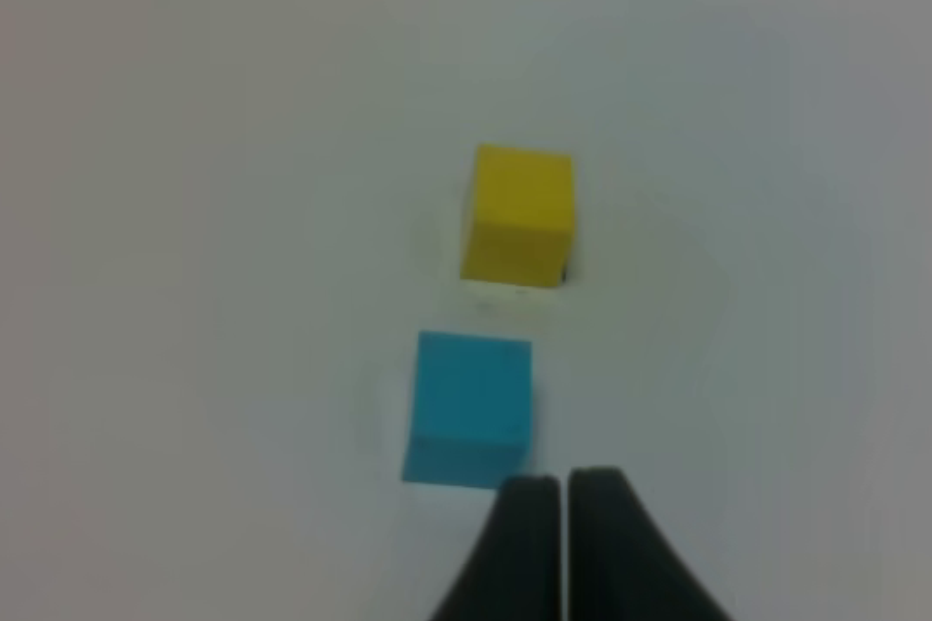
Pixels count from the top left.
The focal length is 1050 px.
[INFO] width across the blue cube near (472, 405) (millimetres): 40
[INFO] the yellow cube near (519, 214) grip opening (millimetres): 41
